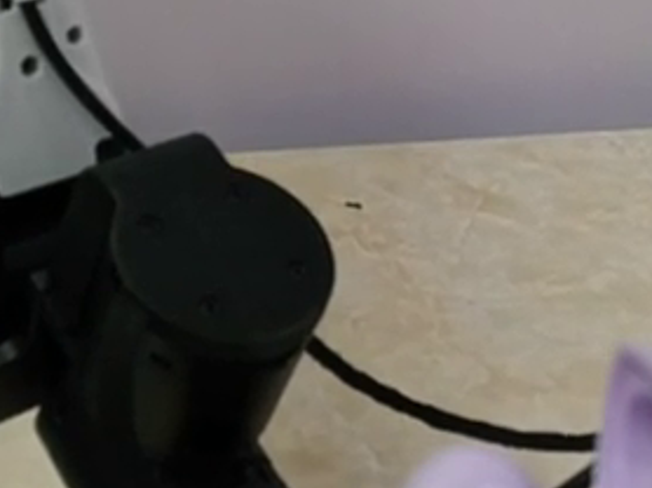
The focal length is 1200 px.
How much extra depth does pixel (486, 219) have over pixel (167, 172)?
0.389 m
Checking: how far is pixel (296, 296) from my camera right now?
0.293 m
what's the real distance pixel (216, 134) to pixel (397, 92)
0.129 m
